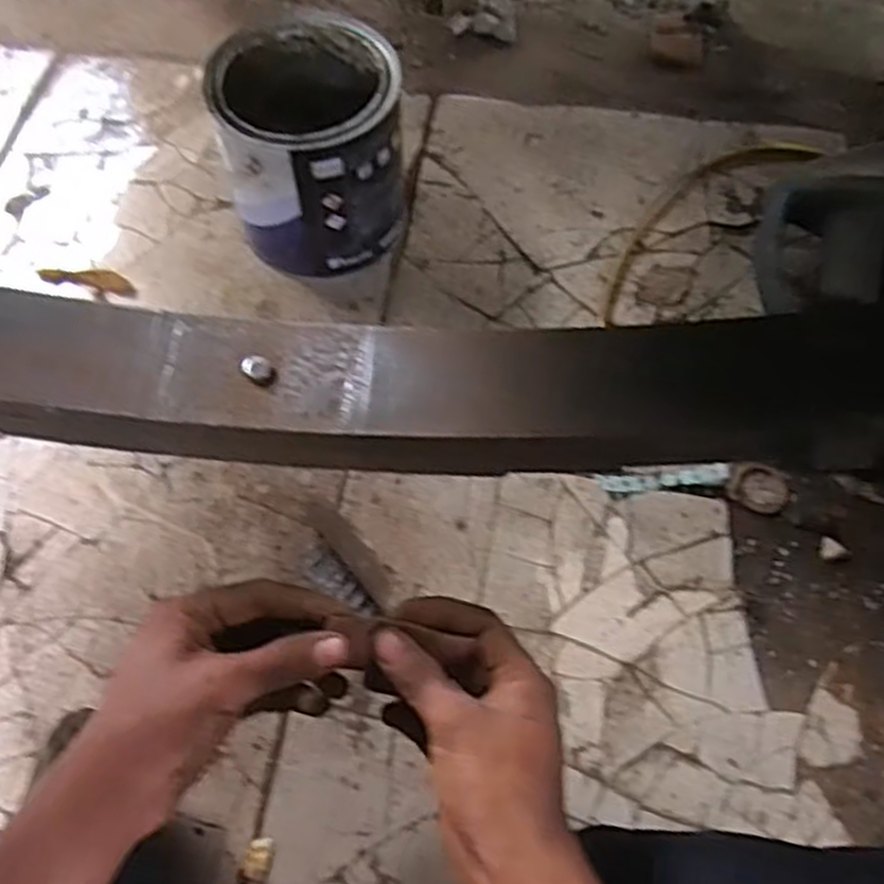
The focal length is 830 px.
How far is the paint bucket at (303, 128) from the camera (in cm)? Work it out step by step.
Endpoints: (312, 10), (310, 278)
True span ~ 23.3 cm
Span in the image = sqrt((312 - 310)**2 + (278 - 10)**2) = 268 px
Depth = focal length * true span / span in the image = 830 * 23.3 / 268 = 72.2 cm
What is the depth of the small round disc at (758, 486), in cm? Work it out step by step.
Endpoints: (725, 490), (790, 490)
True span ~ 5.2 cm
Span in the image = 790 - 725 = 65 px
Depth = focal length * true span / span in the image = 830 * 5.2 / 65 = 66.4 cm
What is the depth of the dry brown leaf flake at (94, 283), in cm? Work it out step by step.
Endpoints: (40, 279), (132, 284)
True span ~ 8.4 cm
Span in the image = sqrt((132 - 40)**2 + (284 - 279)**2) = 92 px
Depth = focal length * true span / span in the image = 830 * 8.4 / 92 = 75.8 cm
